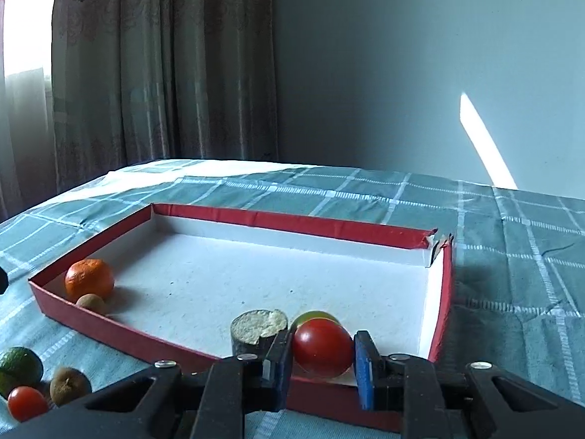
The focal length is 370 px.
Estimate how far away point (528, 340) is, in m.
0.234
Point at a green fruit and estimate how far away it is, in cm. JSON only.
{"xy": [21, 367], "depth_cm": 17.2}
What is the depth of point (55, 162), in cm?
73.6
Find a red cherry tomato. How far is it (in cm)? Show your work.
Position in the image: (322, 342)
Endpoints: (323, 318), (323, 377)
Apparent span = 377 - 318 = 59 px
Actual span: about 2.2 cm
Distance from the camera = focal length * actual span / apparent span = 370 * 2.2 / 59 = 13.8 cm
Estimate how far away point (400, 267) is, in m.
0.329
